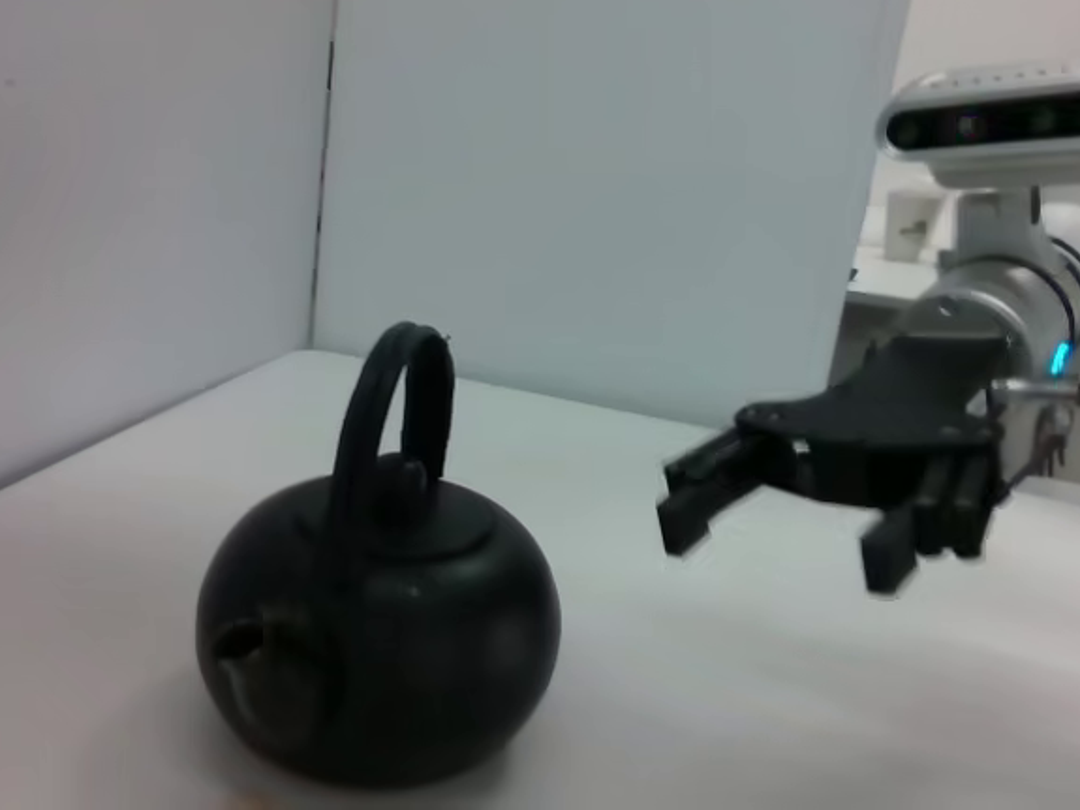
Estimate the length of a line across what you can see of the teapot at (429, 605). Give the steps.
Physical span: about 12.0 cm
Edges: (282, 491), (542, 692)
Span in pixels = sqrt((542 - 282)^2 + (692 - 491)^2) = 329 px
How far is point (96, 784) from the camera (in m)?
0.40
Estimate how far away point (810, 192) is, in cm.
78.5
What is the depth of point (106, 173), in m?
0.64
